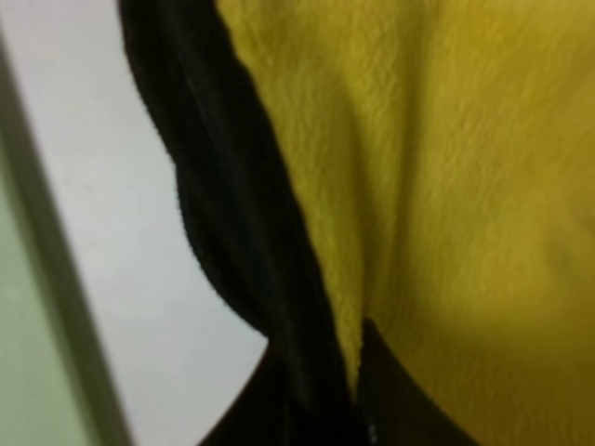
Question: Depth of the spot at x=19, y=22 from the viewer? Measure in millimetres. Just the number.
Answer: 199

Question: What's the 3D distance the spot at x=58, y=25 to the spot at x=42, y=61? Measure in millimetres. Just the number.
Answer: 14

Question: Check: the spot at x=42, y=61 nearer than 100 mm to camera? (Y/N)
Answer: N

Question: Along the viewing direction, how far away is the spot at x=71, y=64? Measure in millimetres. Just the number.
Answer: 196

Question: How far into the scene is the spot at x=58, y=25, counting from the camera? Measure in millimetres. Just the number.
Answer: 197

